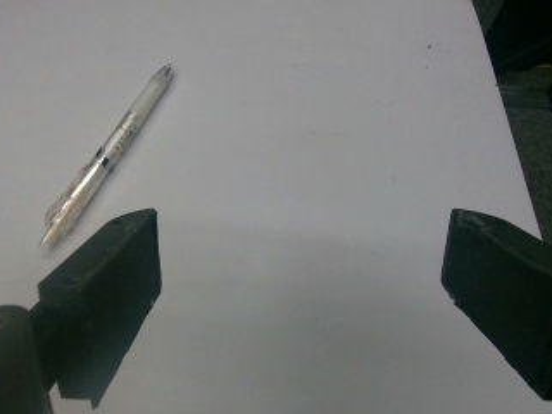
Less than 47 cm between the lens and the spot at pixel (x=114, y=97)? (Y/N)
Y
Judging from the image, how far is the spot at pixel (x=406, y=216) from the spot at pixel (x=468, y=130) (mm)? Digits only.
80
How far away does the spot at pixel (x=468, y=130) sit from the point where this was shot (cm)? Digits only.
23.3
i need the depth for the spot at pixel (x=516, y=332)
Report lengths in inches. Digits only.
3.0
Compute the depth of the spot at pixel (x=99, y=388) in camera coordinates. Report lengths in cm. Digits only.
6.9
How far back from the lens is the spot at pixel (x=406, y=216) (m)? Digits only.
0.200
